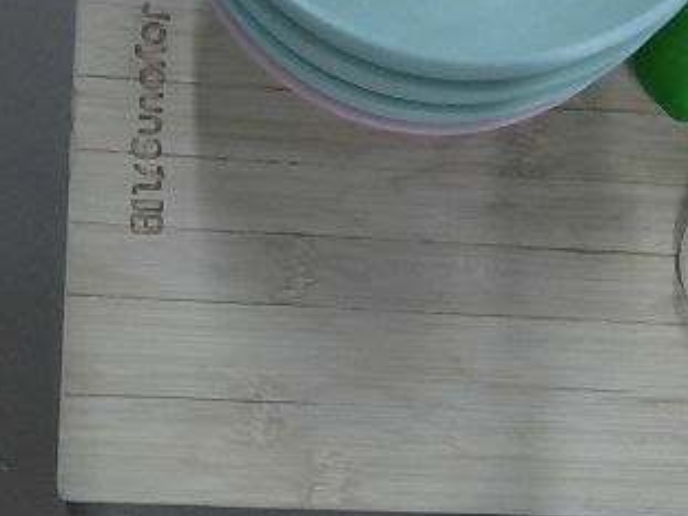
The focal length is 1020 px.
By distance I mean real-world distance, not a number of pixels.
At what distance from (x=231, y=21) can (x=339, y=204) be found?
8.6 cm

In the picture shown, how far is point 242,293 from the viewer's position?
31.9 cm

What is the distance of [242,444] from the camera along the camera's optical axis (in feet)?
1.042

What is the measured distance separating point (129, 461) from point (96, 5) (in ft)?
0.461

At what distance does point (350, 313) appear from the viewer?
322mm

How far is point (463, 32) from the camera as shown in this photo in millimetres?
258

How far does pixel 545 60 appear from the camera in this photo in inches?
8.37

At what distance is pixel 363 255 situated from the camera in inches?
12.71

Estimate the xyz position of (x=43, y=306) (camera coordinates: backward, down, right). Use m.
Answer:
(-0.330, 0.016, -0.097)

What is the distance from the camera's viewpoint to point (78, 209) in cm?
31.6

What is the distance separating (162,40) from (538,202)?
0.419ft

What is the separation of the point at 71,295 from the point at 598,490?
17.8cm

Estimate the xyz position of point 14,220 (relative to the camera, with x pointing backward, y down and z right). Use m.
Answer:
(-0.330, -0.012, -0.106)

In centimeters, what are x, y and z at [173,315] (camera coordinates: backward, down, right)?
(-31.7, 1.8, -5.3)

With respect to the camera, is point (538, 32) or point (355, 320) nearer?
point (538, 32)

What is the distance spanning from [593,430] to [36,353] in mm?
182

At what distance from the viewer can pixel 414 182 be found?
325 mm

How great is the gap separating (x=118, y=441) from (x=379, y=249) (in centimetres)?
10.1

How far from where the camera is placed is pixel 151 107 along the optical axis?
1.046 ft

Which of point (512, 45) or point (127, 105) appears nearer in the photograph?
point (512, 45)
